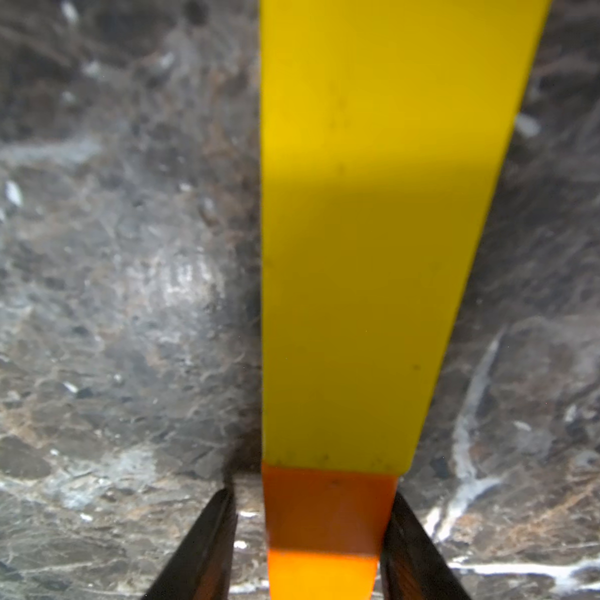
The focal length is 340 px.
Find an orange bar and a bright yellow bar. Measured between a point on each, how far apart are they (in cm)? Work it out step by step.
Orange bar: at (326, 509), depth ≈ 7.5 cm
Bright yellow bar: at (346, 407), depth ≈ 6.1 cm
Gap across the image ≈ 2.5 cm
Depth gap = 7.5 - 6.1 = 1.4 cm
Straight-line distance = √(gap across the image² + depth gap²) = √(2.5² + 1.4²) = 2.9 cm
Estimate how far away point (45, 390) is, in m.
0.080
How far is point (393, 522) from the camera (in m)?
0.077
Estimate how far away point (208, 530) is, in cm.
7.6
